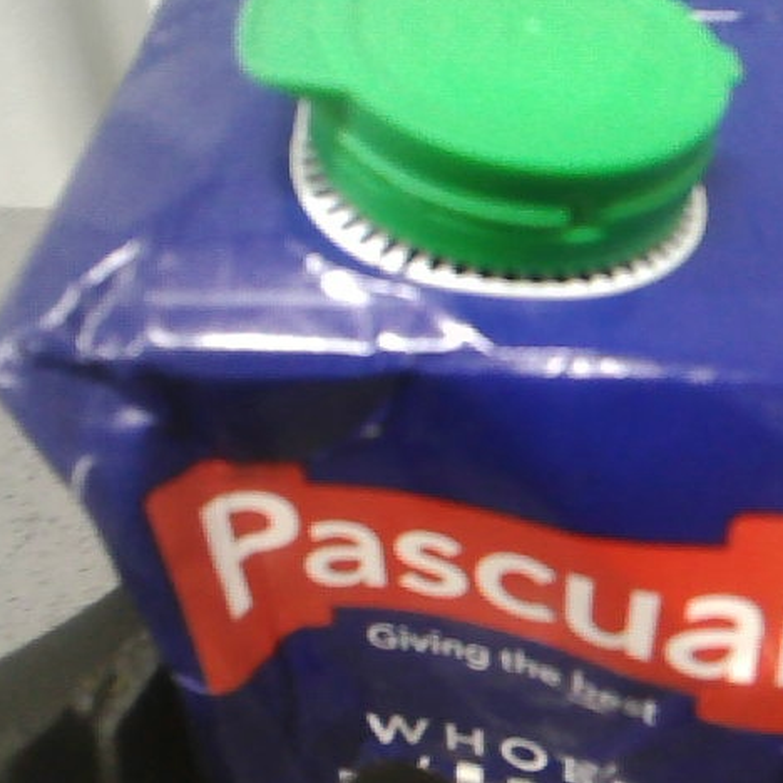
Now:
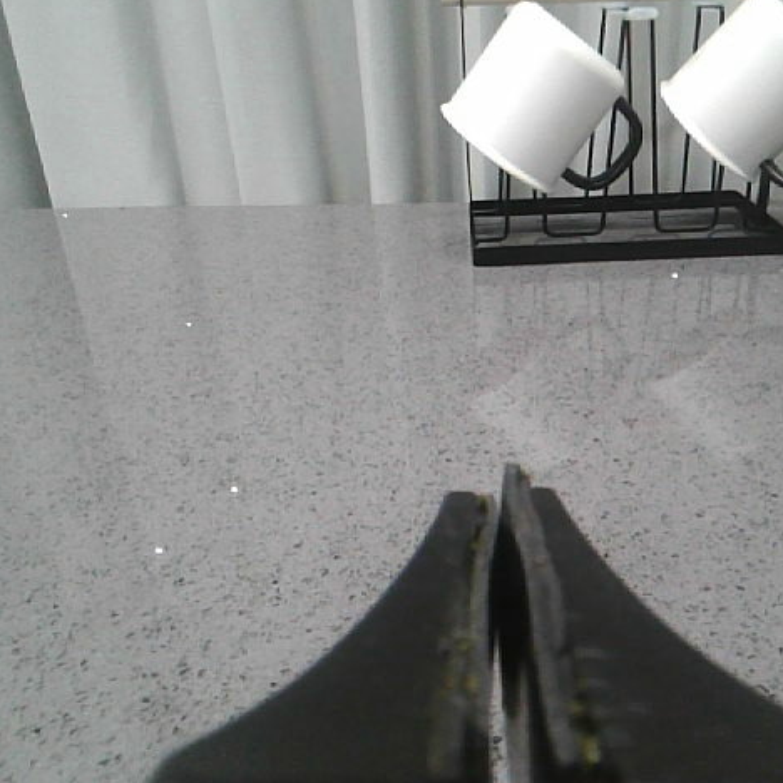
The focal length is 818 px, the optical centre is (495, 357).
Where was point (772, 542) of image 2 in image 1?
out of view
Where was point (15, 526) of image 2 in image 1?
out of view
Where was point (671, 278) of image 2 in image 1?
hidden
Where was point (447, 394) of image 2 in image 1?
out of view
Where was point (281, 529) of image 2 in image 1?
out of view
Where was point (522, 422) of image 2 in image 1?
out of view
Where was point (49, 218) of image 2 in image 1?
out of view
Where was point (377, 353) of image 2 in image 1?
hidden
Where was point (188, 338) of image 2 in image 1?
out of view
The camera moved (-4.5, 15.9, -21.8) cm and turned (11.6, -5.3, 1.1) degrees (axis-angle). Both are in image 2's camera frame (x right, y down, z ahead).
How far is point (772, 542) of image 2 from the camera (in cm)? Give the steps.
In image 1: out of view, so can't triangulate
Estimated depth ≈ 29.3 cm
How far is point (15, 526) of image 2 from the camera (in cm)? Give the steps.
In image 1: out of view, so can't triangulate
Estimated depth ≈ 31.7 cm
